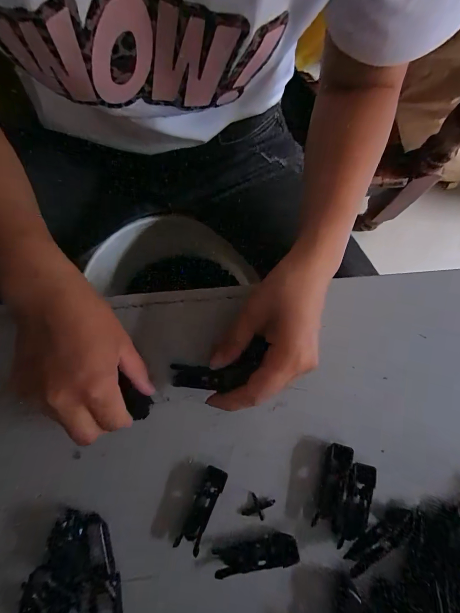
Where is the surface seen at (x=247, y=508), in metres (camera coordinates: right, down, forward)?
(0.015, 0.168, 0.262)

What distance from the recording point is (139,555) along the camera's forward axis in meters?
0.252

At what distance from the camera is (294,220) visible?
0.430m

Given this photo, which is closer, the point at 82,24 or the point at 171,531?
the point at 82,24

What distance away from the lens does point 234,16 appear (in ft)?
0.621

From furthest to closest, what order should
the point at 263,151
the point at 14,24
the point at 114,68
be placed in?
the point at 263,151 > the point at 114,68 > the point at 14,24

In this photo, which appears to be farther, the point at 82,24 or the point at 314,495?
the point at 314,495

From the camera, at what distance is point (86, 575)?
0.248 metres

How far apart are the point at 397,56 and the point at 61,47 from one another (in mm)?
230

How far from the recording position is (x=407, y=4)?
0.200 m

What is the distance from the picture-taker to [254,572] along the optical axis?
248 mm

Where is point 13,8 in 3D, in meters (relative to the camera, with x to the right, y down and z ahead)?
(-0.122, -0.168, 0.178)

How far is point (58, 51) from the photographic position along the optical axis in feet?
0.654

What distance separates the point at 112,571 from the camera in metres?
0.251

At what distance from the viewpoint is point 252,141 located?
1.370 feet

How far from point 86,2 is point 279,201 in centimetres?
29.1

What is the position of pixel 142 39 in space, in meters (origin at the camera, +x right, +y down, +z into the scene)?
(-0.059, -0.179, 0.212)

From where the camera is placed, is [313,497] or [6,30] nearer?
[6,30]

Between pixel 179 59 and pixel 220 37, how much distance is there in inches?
1.37

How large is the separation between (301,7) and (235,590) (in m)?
0.417

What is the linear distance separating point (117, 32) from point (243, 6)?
0.082m

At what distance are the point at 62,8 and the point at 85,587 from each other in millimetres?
394

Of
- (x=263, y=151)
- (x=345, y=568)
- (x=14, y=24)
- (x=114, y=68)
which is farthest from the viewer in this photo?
(x=263, y=151)
